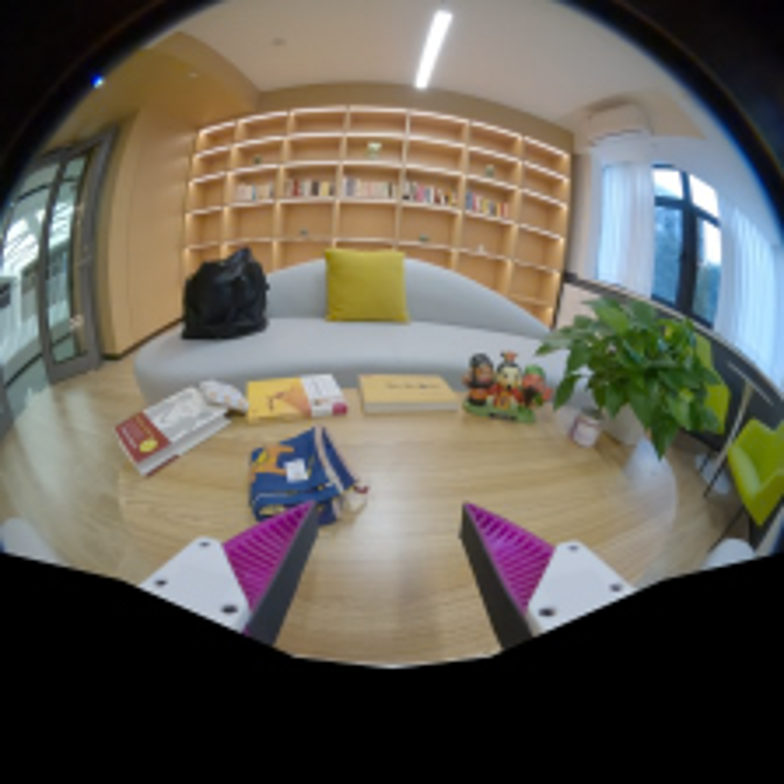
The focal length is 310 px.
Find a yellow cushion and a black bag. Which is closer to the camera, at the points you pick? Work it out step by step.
Yellow cushion: pixel (362, 285), depth ≈ 139.5 cm
Black bag: pixel (225, 299), depth ≈ 98.5 cm
Depths: 98.5 < 139.5
Closer to the camera: black bag
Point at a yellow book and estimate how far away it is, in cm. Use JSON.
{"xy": [379, 393], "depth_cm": 64.6}
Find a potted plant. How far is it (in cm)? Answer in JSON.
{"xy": [642, 362], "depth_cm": 44.9}
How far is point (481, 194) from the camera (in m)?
2.503
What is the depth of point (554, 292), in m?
2.866
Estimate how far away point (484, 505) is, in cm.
41.8
